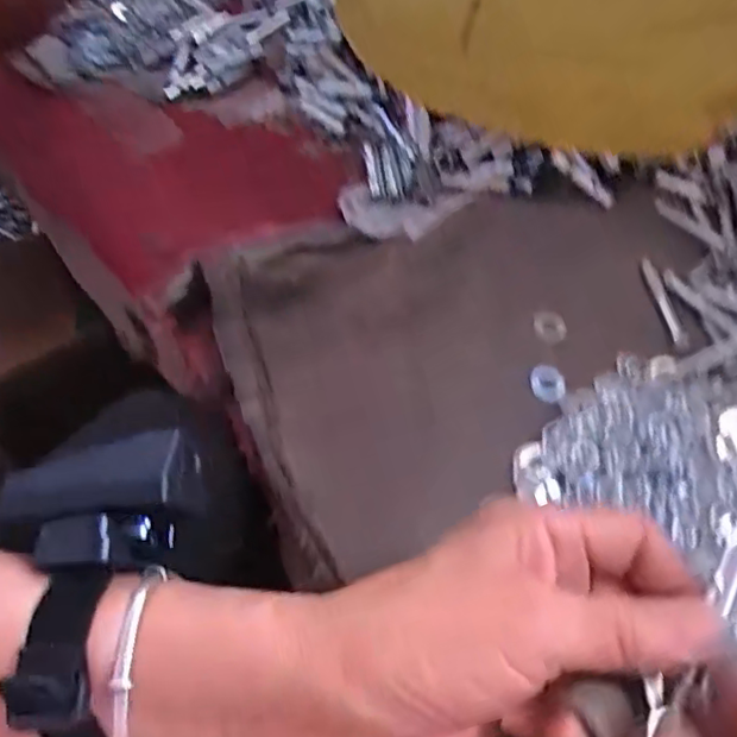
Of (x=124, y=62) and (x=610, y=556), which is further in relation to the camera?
(x=124, y=62)

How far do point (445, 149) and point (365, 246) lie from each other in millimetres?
100

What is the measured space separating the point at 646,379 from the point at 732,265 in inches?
3.63

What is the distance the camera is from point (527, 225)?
43.7 centimetres

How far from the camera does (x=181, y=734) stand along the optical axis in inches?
9.00

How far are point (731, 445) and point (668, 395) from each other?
40 mm

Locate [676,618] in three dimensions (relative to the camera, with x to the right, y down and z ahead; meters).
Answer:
(0.091, 0.074, 0.216)

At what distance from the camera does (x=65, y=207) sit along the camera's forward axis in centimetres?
66.5

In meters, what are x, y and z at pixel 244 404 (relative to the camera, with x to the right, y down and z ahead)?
(-0.062, 0.018, 0.363)

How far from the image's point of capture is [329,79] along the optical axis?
521mm

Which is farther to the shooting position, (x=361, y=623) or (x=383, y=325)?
(x=383, y=325)

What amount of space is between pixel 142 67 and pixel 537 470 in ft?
1.462

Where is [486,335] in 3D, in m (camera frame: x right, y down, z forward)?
(0.061, -0.017, 0.380)

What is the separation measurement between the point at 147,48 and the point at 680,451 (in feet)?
1.617

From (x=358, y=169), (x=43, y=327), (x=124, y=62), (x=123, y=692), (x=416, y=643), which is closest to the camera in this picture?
(x=416, y=643)

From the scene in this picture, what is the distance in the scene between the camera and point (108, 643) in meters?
0.232

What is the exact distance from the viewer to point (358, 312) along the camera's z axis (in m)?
0.385

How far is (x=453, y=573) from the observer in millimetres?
215

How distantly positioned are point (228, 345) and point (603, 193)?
0.793ft

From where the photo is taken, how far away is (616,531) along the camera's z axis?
0.237m

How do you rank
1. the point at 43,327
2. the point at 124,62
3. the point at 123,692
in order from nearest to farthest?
the point at 123,692 < the point at 124,62 < the point at 43,327

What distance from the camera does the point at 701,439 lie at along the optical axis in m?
0.309

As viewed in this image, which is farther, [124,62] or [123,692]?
[124,62]
